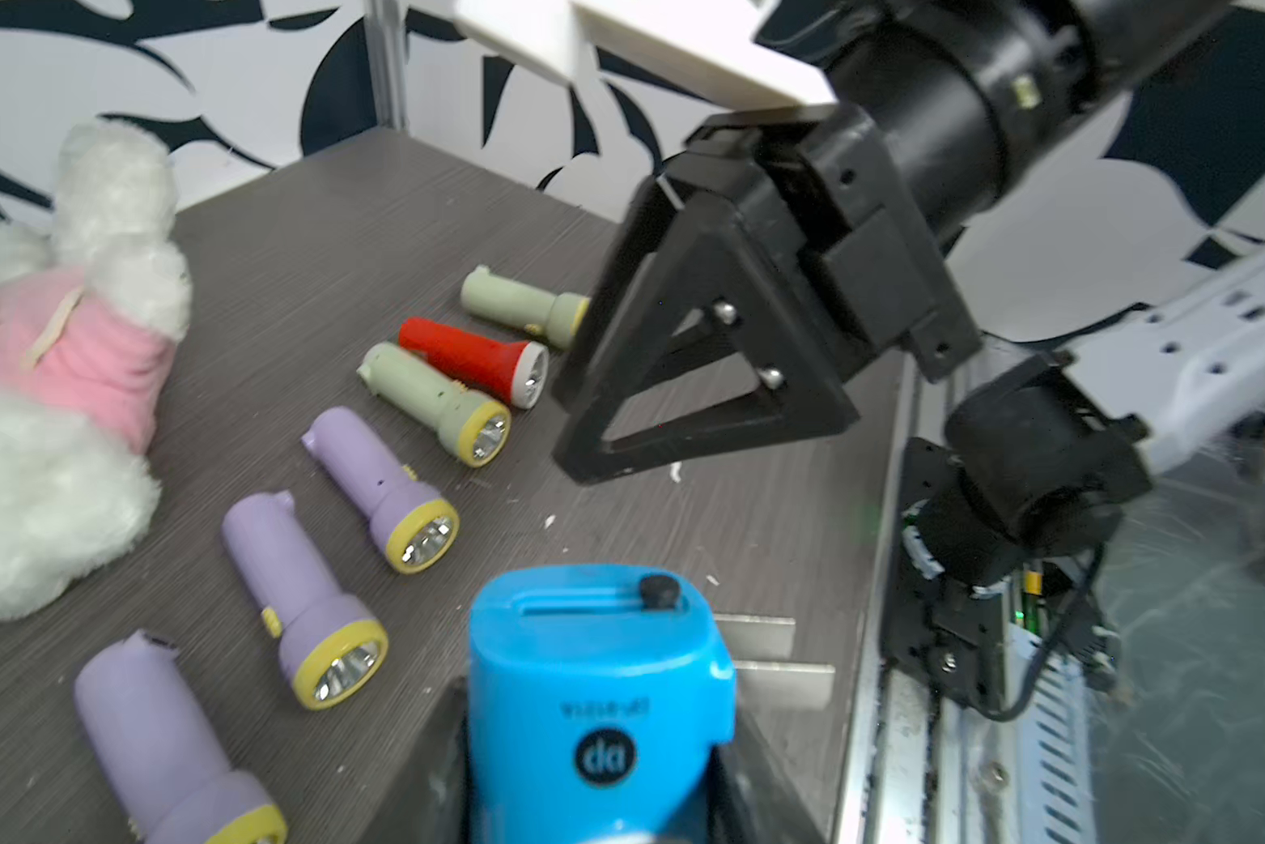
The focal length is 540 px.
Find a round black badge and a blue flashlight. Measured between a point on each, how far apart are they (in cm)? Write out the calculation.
Round black badge: at (603, 753), depth: about 6.8 cm
Blue flashlight: at (603, 675), depth: about 6.7 cm
Gap across the image: about 1.0 cm
Depth gap = 6.8 - 6.7 = 0.1 cm
Straight-line distance = sqrt(gap across the image^2 + depth gap^2) = sqrt(1.0^2 + 0.1^2) = 1.0 cm
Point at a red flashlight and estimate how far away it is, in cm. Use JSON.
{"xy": [507, 368], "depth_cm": 40.9}
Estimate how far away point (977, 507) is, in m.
0.340
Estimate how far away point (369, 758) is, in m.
0.273
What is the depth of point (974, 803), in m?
0.297
